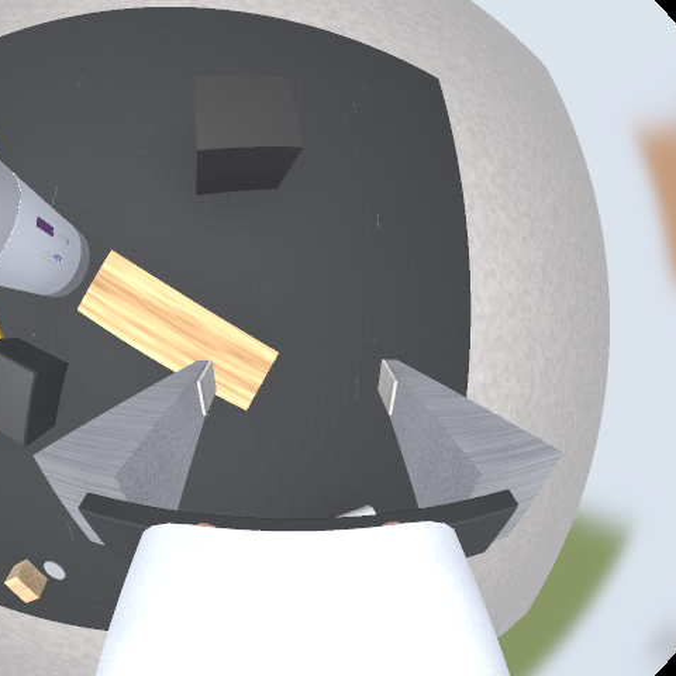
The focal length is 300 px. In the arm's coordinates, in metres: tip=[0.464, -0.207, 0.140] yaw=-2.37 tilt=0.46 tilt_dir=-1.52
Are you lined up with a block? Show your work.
Block: pixel (175, 328)
Spot straight below the gripper: (265, 360)
Error right in the image ≈ -0.054 m
Error up in the image ≈ 0.020 m
Image right, in the arm's axes = (cos(yaw), sin(yaw)) = (cos(-2.37), sin(-2.37)) = (-0.717, -0.697)
Image up, in the arm's axes = (-sin(yaw), cos(yaw)) = (0.697, -0.717)
Move = error right × image right + error up × image up = -0.054 × (-0.717, -0.697) + 0.020 × (0.697, -0.717) = (0.053, 0.023) m
Target = tip + move = (0.464, -0.207) + (0.053, 0.023) = (0.517, -0.184) m
Length of the move = √(0.053² + 0.023²) = 0.058 m
Lined up (within 0.02 m)? 0.058 ≥ 0.02, so no
